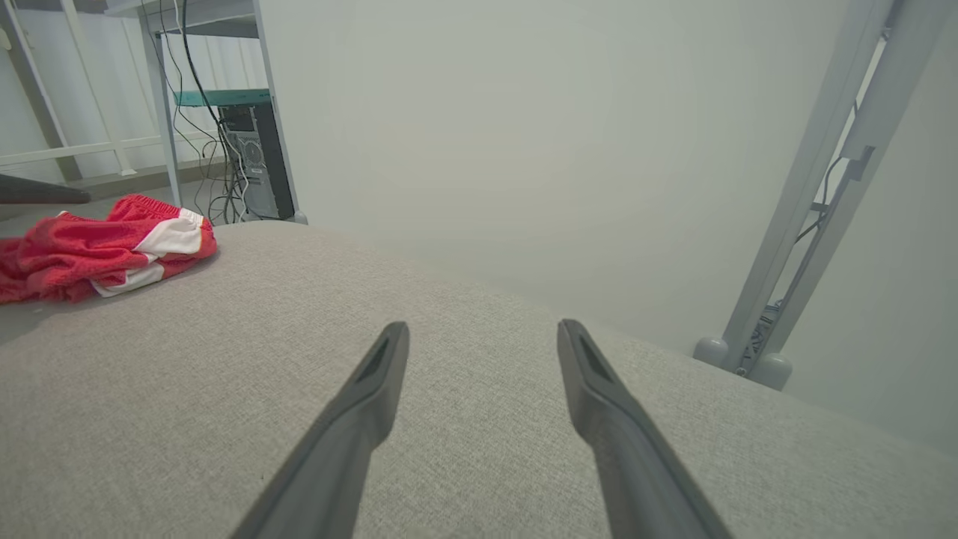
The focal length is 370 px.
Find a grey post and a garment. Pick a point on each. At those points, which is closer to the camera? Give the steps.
Grey post: at (808, 194), depth ≈ 39.9 cm
Garment: at (98, 247), depth ≈ 28.6 cm
Depths: 28.6 < 39.9
Closer: garment
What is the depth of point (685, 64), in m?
0.42
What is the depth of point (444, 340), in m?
0.26
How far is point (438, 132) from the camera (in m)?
0.64
